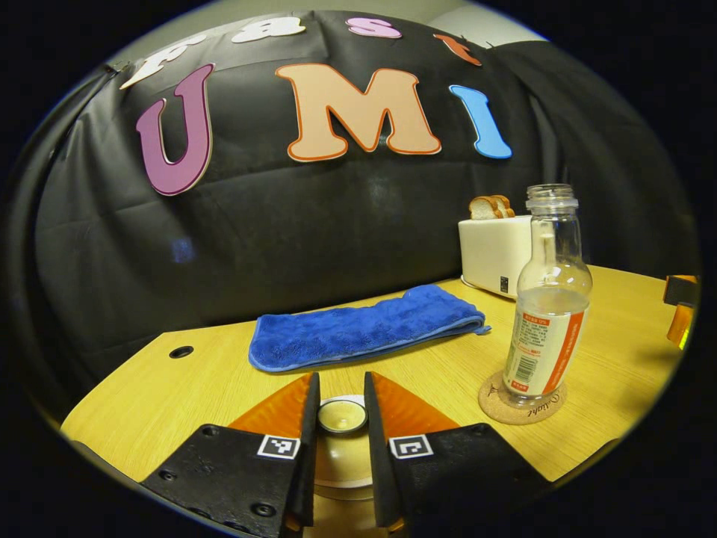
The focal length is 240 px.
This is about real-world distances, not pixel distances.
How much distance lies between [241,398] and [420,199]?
1.686ft

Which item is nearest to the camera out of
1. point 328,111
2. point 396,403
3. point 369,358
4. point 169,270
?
point 396,403

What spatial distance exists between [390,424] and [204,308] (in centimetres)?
52.6

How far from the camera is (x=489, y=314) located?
1.174 feet

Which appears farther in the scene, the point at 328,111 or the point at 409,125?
the point at 409,125

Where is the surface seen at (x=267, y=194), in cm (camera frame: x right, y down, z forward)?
(-17.1, -16.3, 41.3)

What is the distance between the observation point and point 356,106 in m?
0.38

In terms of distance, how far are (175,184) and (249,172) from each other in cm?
16.8

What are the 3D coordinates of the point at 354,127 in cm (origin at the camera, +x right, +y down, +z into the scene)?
(-0.3, -31.8, 39.6)

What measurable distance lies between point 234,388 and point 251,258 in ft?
0.98

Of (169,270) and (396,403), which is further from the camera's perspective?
(169,270)

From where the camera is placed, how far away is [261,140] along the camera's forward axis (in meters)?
0.37

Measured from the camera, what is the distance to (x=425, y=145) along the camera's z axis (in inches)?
17.78

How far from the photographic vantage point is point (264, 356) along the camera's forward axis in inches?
10.65

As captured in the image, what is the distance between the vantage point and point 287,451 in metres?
0.06

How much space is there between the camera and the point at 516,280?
1.160 feet

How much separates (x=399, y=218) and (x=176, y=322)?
592mm

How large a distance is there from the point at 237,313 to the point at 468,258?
0.54 meters

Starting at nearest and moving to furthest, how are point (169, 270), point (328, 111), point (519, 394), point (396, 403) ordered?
point (396, 403)
point (519, 394)
point (328, 111)
point (169, 270)

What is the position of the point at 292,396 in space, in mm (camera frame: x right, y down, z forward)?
(-36, 81, 112)

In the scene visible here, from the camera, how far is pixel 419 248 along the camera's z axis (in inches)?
20.61

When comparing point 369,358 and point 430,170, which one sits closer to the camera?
point 369,358

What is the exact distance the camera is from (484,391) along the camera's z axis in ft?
0.59
